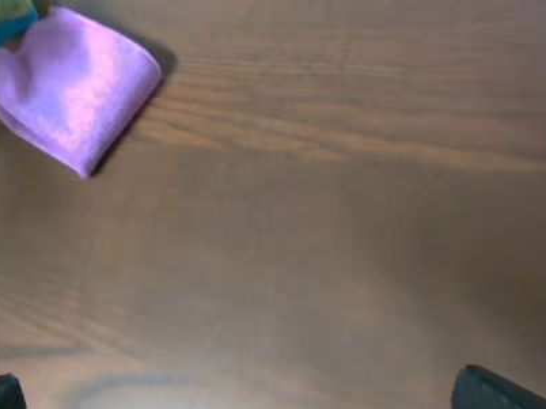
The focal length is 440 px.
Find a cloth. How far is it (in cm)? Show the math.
Position in the image: (74, 83)
Edge pixels: (23, 138), (106, 27)
Size in the image = sqrt((106 - 23)^2 + (138 - 27)^2) = 139 px
Physical size ≈ 13.0 cm
Depth = focal length * physical size / size in the image = 440 * 13.0 / 139 = 41.2 cm
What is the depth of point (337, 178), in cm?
32.4
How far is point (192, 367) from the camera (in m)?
0.302
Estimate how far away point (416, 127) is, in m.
0.322
